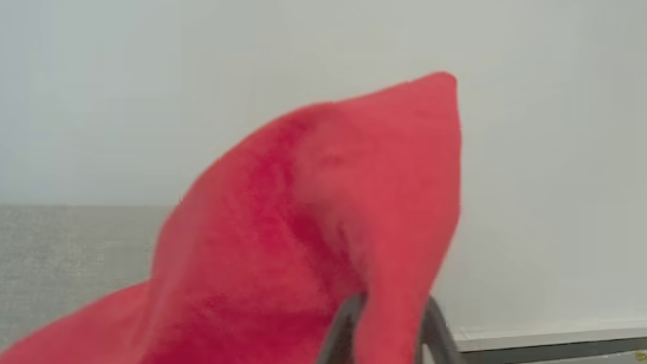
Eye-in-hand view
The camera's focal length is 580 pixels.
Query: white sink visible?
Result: No.
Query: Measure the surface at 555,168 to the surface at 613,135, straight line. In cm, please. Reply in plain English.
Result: Around 7.5 cm.
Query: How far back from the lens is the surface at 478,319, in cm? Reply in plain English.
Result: 71.9 cm or so.
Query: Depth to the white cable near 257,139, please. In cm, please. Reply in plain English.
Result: There isn't a white cable in this view.
